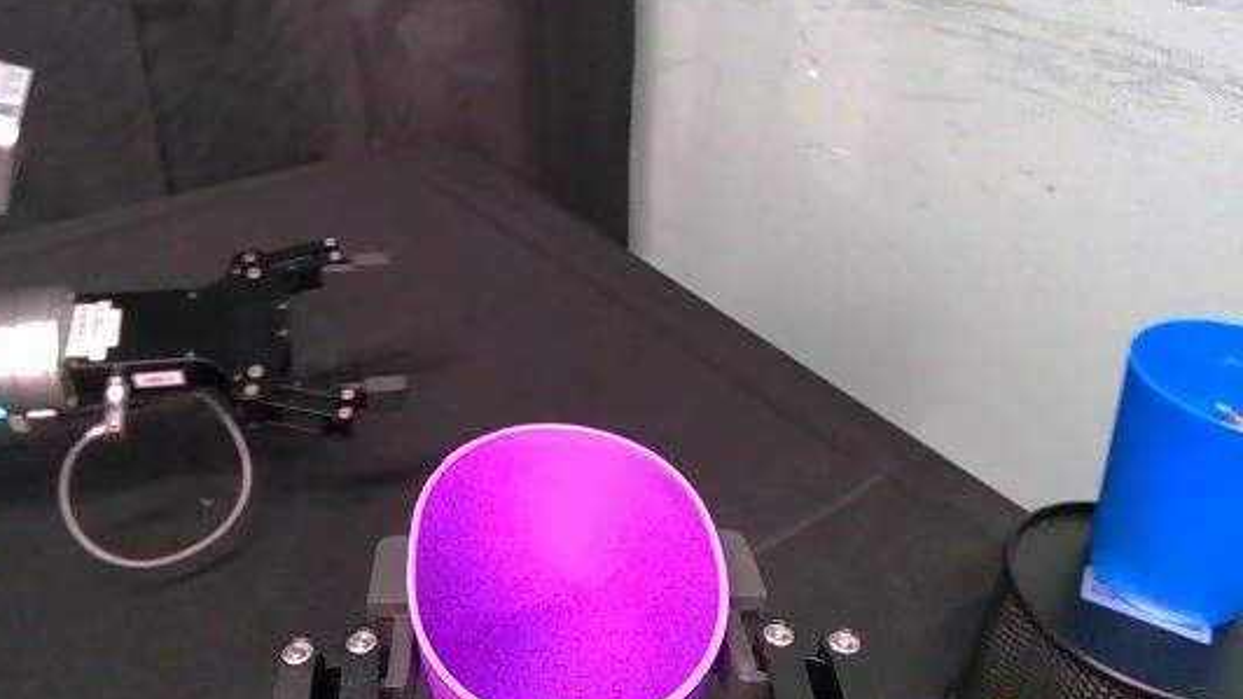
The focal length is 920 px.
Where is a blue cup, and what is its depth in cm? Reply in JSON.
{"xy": [1167, 529], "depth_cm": 27.4}
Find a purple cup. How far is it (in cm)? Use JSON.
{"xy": [566, 555], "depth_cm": 17.1}
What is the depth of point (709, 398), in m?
0.551
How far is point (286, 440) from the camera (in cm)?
53.0
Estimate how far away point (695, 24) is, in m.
0.990
